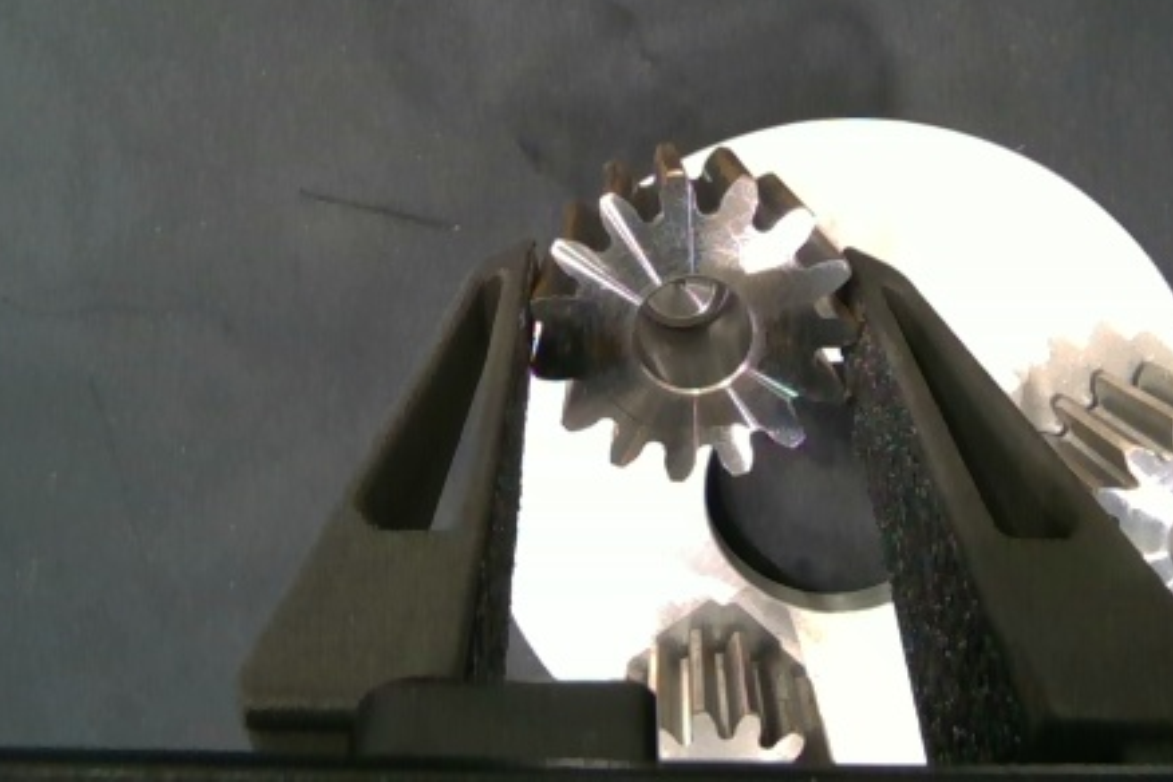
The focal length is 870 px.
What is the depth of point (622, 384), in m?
0.112
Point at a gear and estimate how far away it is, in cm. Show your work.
Location: (694, 309)
Opposite edges: (608, 418), (800, 209)
Apparent span = sqrt((800 - 608)^2 + (418 - 209)^2) = 284 px
Real span ≈ 3.6 cm
Depth = focal length * real span / apparent span = 870 * 3.6 / 284 = 11.0 cm
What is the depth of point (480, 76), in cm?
16.0
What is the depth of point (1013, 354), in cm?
15.6
